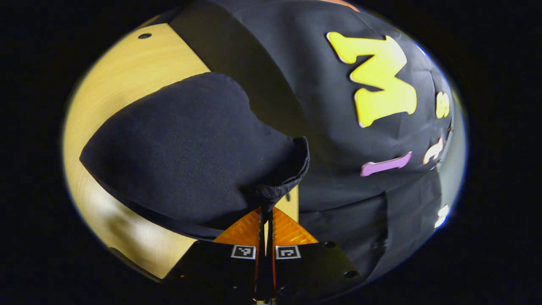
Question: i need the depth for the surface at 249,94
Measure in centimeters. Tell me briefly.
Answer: The distance between the lens and the surface at 249,94 is 34.6 centimeters.

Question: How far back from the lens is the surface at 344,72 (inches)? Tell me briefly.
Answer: The camera sees the surface at 344,72 at a depth of 9.5 inches.

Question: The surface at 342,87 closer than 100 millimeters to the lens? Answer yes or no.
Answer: No

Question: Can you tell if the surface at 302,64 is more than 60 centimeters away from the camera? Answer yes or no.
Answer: No

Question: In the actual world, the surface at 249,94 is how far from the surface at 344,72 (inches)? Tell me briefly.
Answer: The Euclidean distance from the surface at 249,94 to the surface at 344,72 measures 10.6 inches.

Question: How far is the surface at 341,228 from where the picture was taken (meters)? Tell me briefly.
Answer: The z-distance from the camera to the surface at 341,228 is 0.707 meters.

